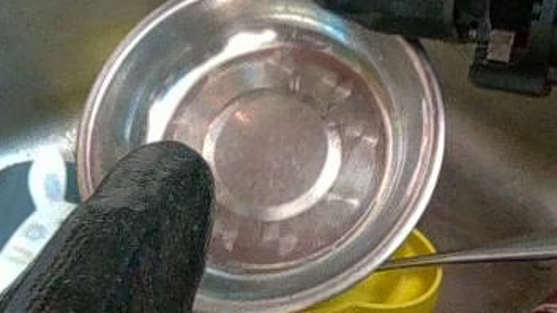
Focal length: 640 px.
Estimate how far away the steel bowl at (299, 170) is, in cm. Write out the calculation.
True size ≈ 13.4 cm
Edge pixels: (149, 16), (386, 260)
Apparent size = sqrt((386 - 149)^2 + (260 - 16)^2) = 340 px
Distance from the camera = focal length * true size / apparent size = 640 * 13.4 / 340 = 25.2 cm
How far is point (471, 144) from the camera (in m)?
0.426
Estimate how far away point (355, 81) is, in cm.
27.1
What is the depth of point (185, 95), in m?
0.270
